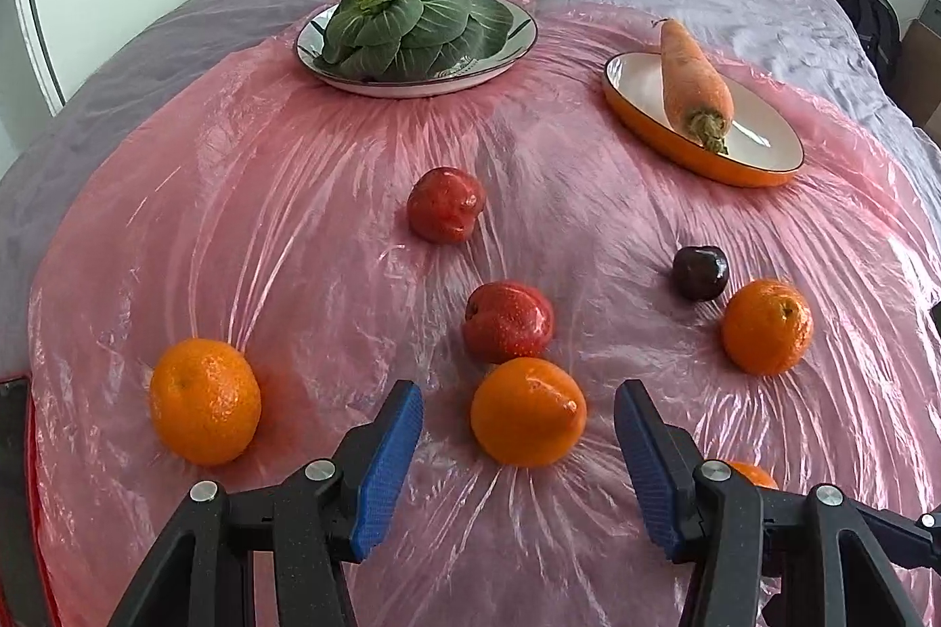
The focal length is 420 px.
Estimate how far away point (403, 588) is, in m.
0.101
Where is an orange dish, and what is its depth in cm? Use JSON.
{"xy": [770, 157], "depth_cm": 25.8}
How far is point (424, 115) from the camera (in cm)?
22.6
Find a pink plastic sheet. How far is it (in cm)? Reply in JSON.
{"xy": [276, 231], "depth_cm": 15.9}
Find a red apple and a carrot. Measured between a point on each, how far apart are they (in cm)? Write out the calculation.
Red apple: at (508, 330), depth ≈ 14.2 cm
Carrot: at (696, 82), depth ≈ 23.2 cm
Offset across the image ≈ 19.1 cm
Depth offset = 23.2 - 14.2 = 9.0 cm
Distance = √(offset across the image² + depth offset²) = √(19.1² + 9.0²) = 21.1 cm
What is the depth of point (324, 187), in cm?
17.8
